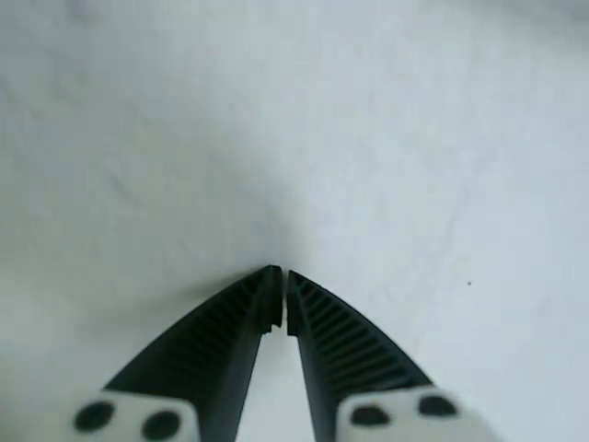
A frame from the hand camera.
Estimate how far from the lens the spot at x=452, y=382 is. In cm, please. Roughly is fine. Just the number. 14
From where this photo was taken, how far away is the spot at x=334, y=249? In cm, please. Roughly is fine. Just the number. 12
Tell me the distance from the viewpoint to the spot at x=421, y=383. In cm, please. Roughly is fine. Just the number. 8
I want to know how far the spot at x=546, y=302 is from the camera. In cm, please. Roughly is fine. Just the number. 14
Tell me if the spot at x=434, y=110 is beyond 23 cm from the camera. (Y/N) N
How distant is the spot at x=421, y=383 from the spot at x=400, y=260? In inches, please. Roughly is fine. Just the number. 2
